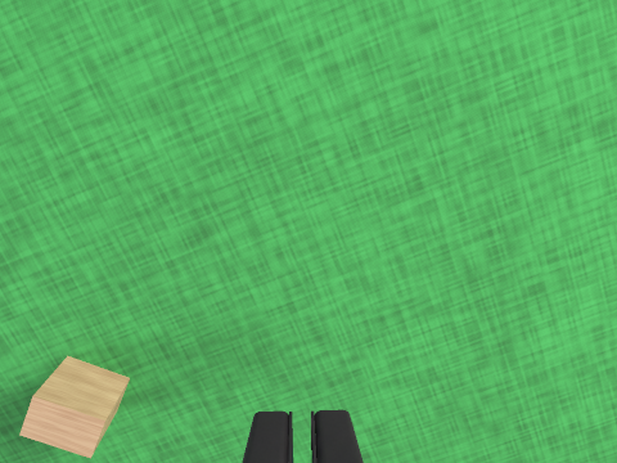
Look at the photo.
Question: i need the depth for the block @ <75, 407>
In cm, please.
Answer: ~24.1 centimeters

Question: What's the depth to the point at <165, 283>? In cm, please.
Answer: ~26.4 centimeters

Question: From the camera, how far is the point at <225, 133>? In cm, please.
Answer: ~24.3 centimeters

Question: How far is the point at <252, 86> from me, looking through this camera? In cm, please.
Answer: ~23.7 centimeters

